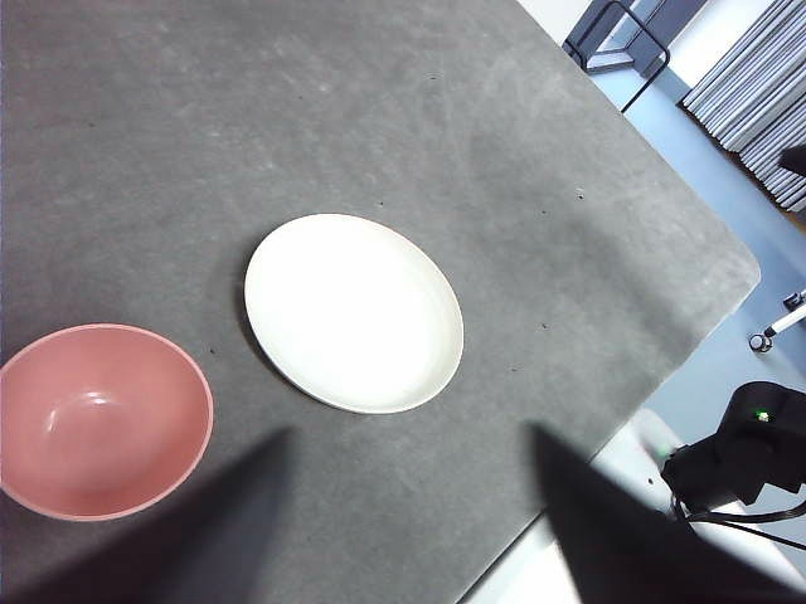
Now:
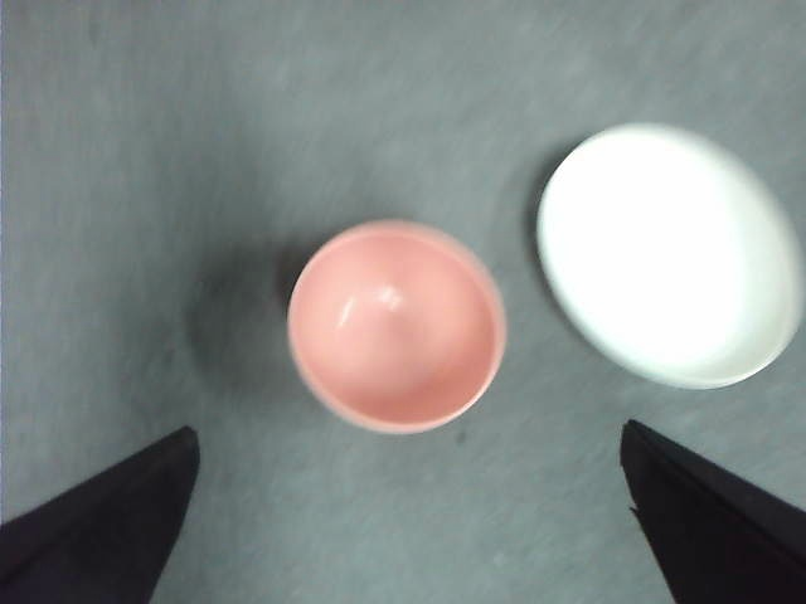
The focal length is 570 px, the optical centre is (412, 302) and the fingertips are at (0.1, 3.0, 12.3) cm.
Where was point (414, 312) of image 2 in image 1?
[127, 405]
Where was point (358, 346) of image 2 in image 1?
[67, 451]
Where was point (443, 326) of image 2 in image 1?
[159, 412]
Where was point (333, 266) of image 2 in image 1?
[29, 374]
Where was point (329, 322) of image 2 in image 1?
[32, 433]
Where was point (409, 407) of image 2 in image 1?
[127, 495]
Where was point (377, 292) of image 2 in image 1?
[84, 394]
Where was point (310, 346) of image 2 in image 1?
[11, 459]
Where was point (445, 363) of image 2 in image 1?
[163, 445]
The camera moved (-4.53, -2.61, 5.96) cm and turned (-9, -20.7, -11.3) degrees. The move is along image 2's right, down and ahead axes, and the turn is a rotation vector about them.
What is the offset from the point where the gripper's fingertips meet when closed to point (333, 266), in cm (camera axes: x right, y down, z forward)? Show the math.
Same point in image 1: (29, 374)
Lens distortion: small
Corrected for the turn = (29, 374) rotated by (9, 20.7, 11.3) degrees = (280, 233)
Parallax in x = 280 - 333 = -53 px
Pixels from centre = 280 - 412 = -132 px
Depth = (focal length * move right - pixels from centre * move ahead) / parallax = (570 * (-4.53) - (-132) * 5.96) / (-53) = (-2582.1 - (-786.72)) / (-53) = -1795.38 / (-53) = 33.9 cm
Right of the camera = (x - centre x) * depth / focal length = (333 - 412) * 33.9 / 570 = -4.7 cm
Down from the camera = (y - centre y) * depth / focal length = (266 - 302) * 33.9 / 570 = -2.1 cm
From the fingertips = (right, down, depth) - fingertips = (-4.7, -2.1, 33.9) - (0.1, 3.0, 12.3) = (-4.8, -5.1, 21.6) cm
Between the fingers? no
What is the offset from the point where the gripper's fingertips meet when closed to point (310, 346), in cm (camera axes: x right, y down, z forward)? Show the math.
Same point in image 1: (11, 459)
Lens distortion: small
Corrected for the turn = (11, 459) rotated by (9, 20.7, 11.3) degrees = (259, 300)
Parallax in x = 259 - 310 = -51 px
Pixels from centre = 259 - 412 = -153 px
Depth = (focal length * move right - pixels from centre * move ahead) / parallax = (570 * (-4.53) - (-153) * 5.96) / (-51) = (-2582.1 - (-911.88)) / (-51) = -1670.22 / (-51) = 32.7 cm
Right of the camera = (x - centre x) * depth / focal length = (310 - 412) * 32.7 / 570 = -5.9 cm
Down from the camera = (y - centre y) * depth / focal length = (346 - 302) * 32.7 / 570 = 2.5 cm
From the fingertips = (right, down, depth) - fingertips = (-5.9, 2.5, 32.7) - (0.1, 3.0, 12.3) = (-6.0, -0.5, 20.4) cm
Between the fingers? no
